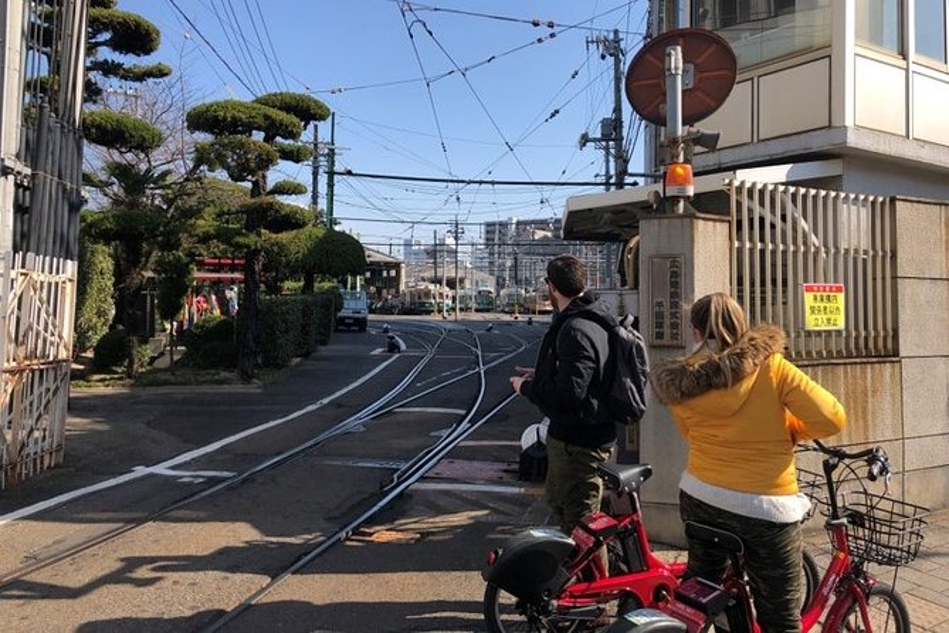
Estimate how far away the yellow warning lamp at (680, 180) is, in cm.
557.0
